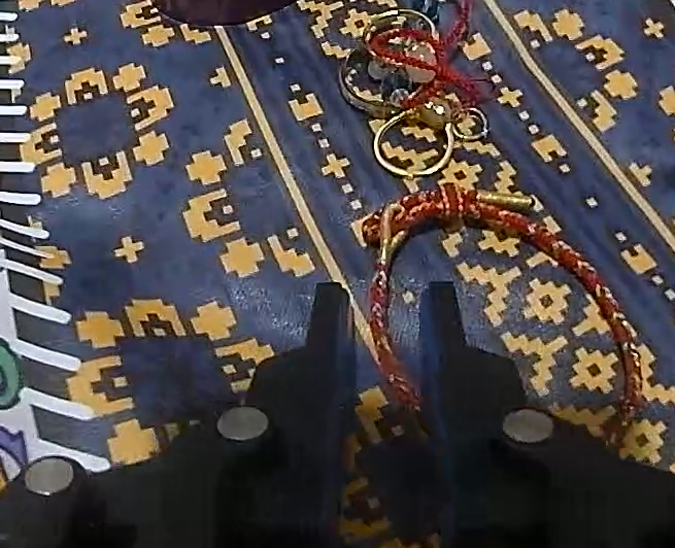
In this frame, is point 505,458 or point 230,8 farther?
point 230,8

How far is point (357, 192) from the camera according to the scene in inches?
5.67

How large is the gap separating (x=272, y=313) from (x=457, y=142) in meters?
0.060

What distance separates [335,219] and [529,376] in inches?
2.14

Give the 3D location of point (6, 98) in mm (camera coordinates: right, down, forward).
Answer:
(-94, -44, 155)

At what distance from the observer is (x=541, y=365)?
0.406 feet

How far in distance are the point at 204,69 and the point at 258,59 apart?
0.015 meters

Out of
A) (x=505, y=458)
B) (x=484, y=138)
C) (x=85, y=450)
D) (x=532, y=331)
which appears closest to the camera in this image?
(x=505, y=458)

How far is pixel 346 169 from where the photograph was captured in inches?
5.76

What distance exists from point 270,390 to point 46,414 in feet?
0.156

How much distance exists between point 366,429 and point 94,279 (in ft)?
0.211

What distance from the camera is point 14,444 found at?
0.334 ft

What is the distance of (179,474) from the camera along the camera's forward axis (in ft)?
0.245

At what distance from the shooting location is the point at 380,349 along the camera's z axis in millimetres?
128

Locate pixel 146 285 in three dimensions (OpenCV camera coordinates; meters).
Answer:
(-0.042, 0.004, 0.135)

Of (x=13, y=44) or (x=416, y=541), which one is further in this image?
(x=13, y=44)

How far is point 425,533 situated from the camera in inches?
4.28

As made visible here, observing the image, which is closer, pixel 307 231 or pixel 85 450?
pixel 85 450

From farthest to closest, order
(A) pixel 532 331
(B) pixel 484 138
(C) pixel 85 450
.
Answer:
(B) pixel 484 138 → (A) pixel 532 331 → (C) pixel 85 450

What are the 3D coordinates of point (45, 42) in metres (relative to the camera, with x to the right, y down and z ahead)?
(-0.087, -0.063, 0.163)

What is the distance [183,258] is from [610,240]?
0.096m

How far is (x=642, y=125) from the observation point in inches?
5.76

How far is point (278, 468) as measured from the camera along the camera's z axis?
0.258ft
